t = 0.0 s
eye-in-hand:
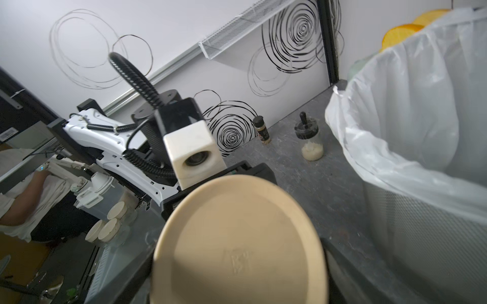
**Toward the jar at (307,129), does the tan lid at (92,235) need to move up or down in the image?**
up

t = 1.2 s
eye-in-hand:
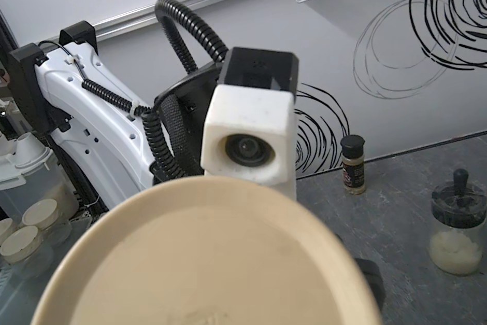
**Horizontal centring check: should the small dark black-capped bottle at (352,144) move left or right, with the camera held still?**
left

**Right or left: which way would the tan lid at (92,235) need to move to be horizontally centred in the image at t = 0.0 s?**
right

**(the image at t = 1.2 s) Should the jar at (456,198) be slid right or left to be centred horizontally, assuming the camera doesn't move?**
left

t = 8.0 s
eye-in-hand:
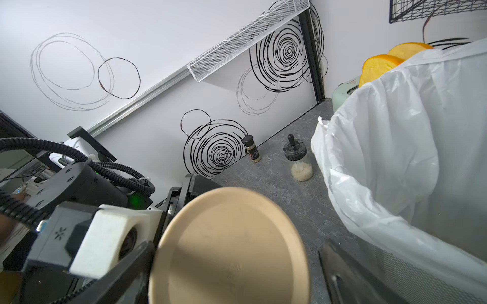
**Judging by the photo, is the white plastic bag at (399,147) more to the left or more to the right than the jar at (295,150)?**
right

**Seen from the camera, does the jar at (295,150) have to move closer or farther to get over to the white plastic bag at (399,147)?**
closer

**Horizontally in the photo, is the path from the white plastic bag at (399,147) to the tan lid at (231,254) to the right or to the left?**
left

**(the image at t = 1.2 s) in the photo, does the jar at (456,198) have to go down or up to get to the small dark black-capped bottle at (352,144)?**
up

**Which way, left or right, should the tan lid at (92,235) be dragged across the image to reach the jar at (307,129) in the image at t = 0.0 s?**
right

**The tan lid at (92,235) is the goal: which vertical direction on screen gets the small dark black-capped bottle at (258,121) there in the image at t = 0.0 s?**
down

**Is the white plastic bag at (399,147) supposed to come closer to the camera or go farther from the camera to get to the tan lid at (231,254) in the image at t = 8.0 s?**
closer

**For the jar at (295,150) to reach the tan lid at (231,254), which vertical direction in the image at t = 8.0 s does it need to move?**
down

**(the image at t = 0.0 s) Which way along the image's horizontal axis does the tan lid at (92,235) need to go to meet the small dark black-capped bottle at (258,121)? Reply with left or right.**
right

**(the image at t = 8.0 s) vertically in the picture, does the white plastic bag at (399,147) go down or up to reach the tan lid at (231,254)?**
down

